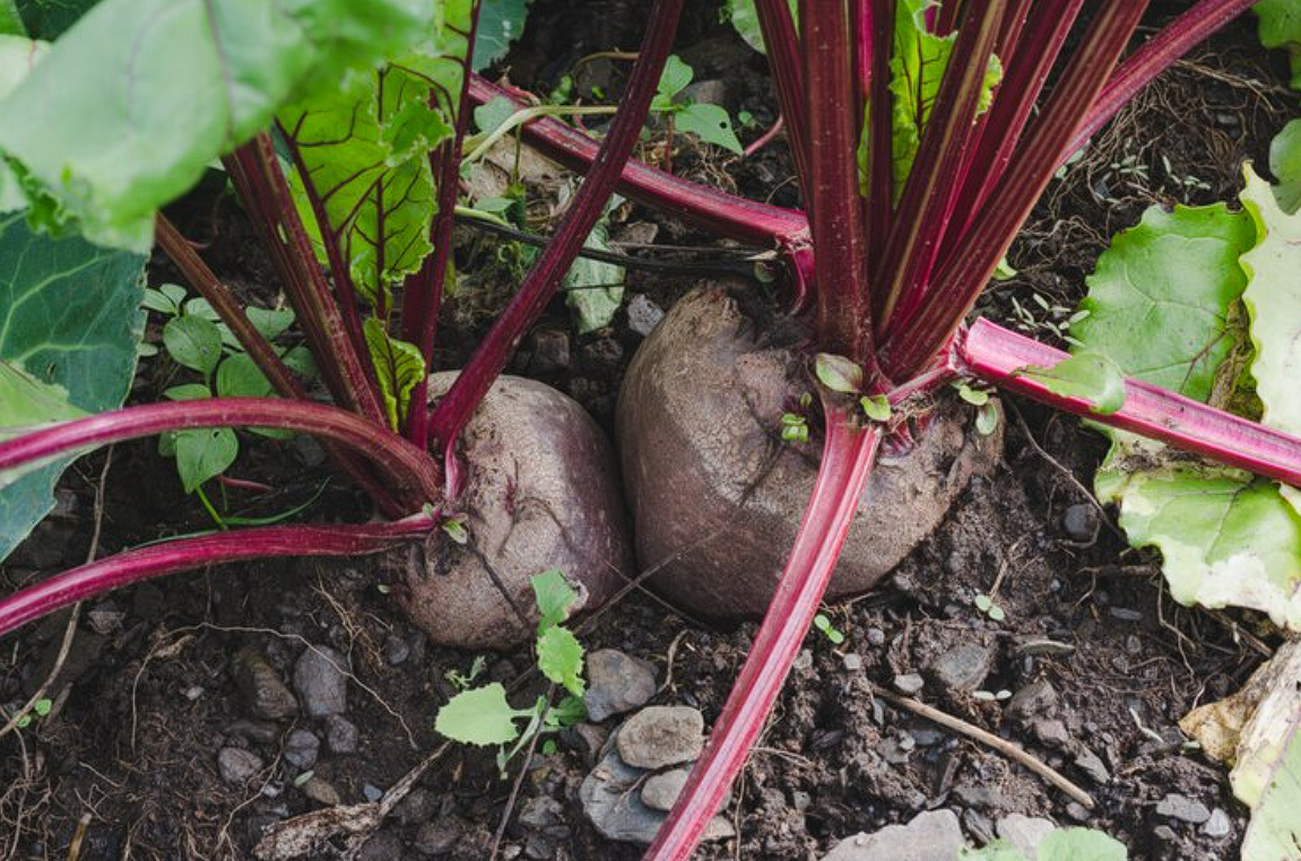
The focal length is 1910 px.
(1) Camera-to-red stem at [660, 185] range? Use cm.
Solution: 56.0 cm
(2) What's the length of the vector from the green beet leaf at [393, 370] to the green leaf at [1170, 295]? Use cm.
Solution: 22.9 cm
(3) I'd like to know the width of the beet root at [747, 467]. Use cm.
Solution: 9.4 cm
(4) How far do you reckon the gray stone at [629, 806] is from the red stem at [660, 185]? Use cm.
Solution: 18.0 cm
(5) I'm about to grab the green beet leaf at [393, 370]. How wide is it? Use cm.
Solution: 1.3 cm
